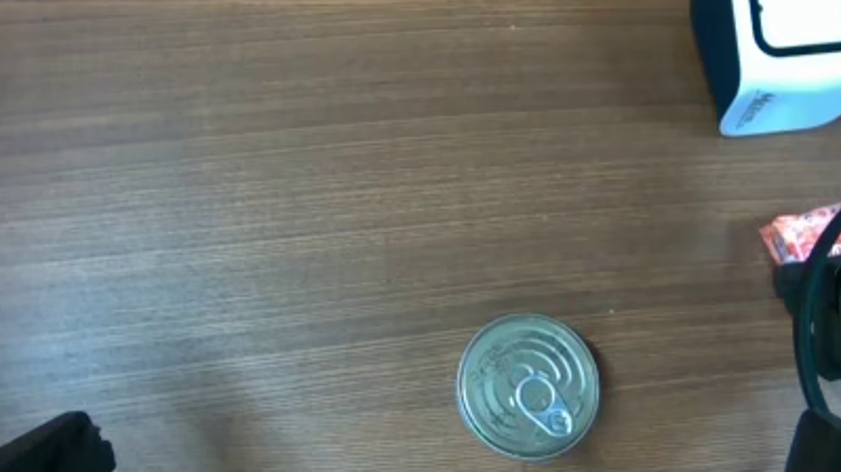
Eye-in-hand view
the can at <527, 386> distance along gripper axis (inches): 8
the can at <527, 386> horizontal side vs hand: right
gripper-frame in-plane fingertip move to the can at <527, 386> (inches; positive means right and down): 2, 7
